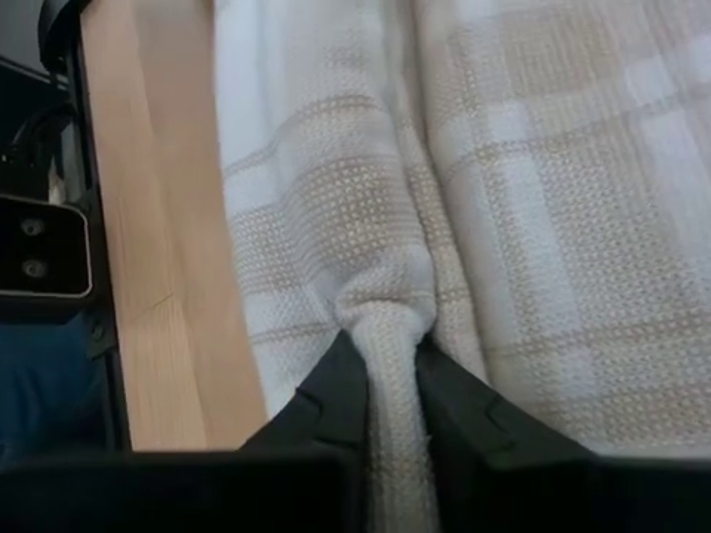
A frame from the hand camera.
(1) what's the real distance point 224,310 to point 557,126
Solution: roughly 101 millimetres
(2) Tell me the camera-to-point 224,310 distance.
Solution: roughly 143 millimetres
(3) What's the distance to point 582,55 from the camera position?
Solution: roughly 107 millimetres
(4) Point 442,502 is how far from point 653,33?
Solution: roughly 102 millimetres
